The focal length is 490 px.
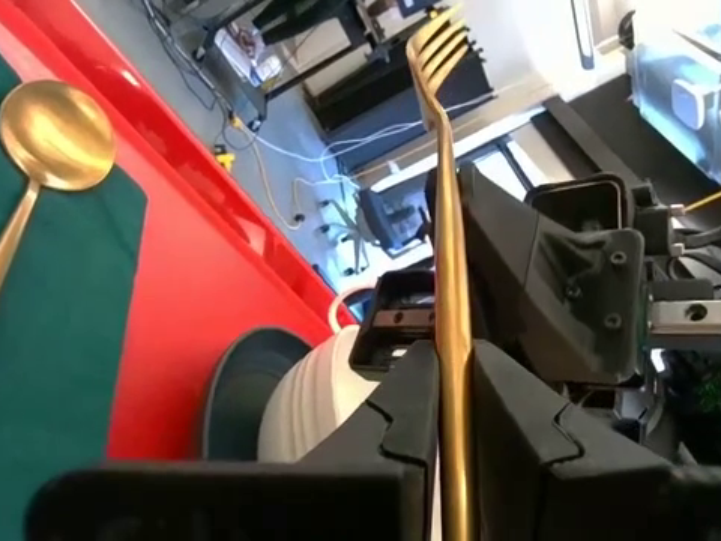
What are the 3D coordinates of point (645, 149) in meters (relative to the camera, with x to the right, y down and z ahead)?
(2.475, -1.050, 4.069)

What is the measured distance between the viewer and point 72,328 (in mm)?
212

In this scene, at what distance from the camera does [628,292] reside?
0.163 meters

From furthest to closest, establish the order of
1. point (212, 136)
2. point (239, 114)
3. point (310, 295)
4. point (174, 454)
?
point (239, 114) → point (212, 136) → point (310, 295) → point (174, 454)

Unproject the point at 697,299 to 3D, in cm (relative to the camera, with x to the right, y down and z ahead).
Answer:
(12.1, 1.1, 16.6)

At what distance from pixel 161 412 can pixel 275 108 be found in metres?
3.938

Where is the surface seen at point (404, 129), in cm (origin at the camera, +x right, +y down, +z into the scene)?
(42.7, -133.1, 460.5)

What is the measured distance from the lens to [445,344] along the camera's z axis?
96 mm

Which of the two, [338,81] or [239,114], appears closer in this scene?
[239,114]

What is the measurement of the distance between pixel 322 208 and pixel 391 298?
370.6 cm

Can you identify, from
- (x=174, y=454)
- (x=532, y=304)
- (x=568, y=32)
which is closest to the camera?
(x=532, y=304)

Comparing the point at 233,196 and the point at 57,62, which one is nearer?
the point at 57,62

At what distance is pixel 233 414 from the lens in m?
0.270

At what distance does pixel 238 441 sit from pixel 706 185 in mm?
4544

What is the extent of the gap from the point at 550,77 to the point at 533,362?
16.755ft

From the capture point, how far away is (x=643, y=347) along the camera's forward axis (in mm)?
165

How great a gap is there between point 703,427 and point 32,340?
30.9 centimetres

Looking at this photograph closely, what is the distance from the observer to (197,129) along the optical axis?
2565 mm

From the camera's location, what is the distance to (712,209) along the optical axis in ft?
11.901

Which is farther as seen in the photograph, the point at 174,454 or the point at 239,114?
the point at 239,114

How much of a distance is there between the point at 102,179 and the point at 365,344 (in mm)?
162

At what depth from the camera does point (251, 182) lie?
2.881 meters

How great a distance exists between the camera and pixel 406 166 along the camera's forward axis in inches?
183.48
